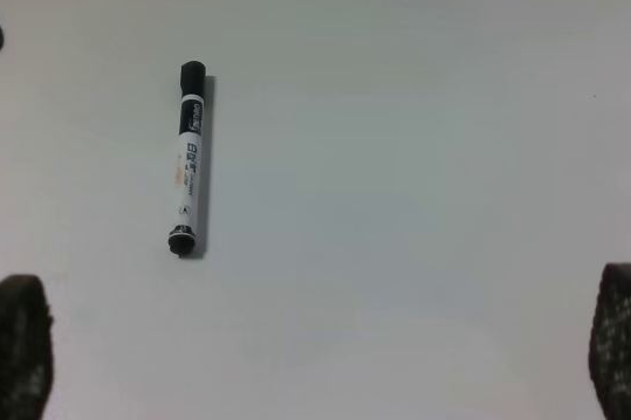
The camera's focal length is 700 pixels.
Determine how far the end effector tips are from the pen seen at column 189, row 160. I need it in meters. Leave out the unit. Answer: 0.319
